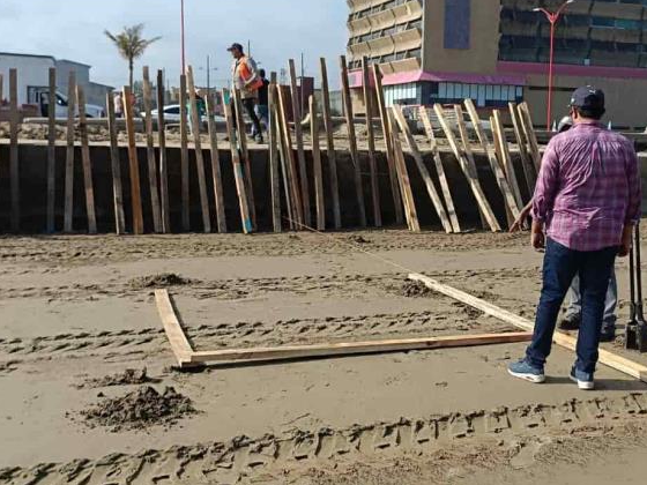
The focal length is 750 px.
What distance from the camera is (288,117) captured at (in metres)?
10.9

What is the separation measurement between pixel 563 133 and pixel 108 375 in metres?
3.09

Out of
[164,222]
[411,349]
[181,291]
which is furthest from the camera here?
[164,222]

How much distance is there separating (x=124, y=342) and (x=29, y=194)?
5.48 meters

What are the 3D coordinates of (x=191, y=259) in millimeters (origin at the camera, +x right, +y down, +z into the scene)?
(-1442, 182, 8323)

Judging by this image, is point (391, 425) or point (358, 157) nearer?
point (391, 425)

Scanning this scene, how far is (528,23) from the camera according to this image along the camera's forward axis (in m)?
69.2

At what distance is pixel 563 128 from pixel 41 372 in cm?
387

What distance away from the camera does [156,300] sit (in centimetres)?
634

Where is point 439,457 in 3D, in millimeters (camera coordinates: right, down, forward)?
(550, 1020, 3551)

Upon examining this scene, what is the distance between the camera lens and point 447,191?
10.9 m

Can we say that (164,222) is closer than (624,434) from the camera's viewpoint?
No

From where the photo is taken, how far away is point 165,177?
10.0m

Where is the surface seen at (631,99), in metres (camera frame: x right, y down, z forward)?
(24.58, -11.40, 58.89)

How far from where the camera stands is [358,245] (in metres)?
9.37

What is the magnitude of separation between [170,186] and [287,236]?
5.96ft

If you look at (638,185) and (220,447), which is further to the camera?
(638,185)

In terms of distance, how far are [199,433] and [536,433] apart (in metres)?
1.72

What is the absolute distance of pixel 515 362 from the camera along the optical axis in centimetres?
484

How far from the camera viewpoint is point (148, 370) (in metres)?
4.73

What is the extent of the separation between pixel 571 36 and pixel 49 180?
225 ft

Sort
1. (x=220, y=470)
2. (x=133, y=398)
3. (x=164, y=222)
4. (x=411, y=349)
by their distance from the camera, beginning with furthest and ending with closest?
(x=164, y=222), (x=411, y=349), (x=133, y=398), (x=220, y=470)

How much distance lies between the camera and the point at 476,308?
634 centimetres
